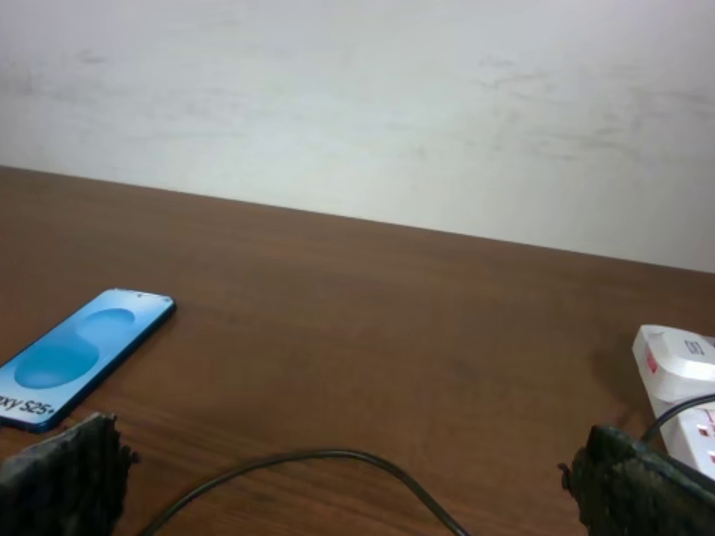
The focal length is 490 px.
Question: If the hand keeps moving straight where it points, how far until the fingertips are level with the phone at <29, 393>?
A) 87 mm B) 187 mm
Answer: B

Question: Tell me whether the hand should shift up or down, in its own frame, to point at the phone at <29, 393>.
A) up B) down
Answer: B

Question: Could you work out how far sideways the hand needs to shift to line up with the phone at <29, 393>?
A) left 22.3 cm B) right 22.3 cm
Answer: A

